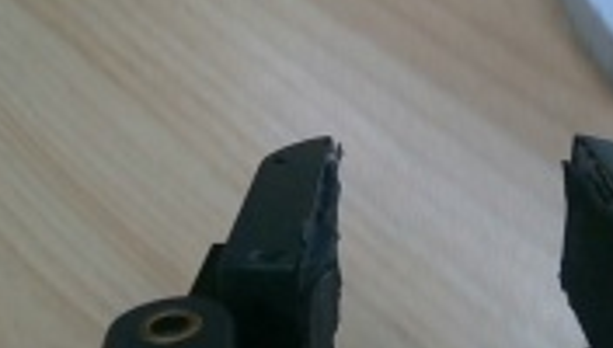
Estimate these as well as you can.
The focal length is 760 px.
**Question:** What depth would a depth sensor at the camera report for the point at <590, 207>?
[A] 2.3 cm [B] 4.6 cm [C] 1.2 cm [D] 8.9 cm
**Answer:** D

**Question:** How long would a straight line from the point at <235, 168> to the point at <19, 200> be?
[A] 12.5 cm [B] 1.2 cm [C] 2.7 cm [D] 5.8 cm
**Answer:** D

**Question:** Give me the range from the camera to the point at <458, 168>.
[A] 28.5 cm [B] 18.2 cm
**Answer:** B

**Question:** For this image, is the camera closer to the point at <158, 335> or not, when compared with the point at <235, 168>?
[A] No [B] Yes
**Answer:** B

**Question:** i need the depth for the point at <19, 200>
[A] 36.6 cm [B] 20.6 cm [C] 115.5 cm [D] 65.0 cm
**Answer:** B

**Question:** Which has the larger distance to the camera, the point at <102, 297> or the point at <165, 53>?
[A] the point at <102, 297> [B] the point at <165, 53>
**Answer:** B

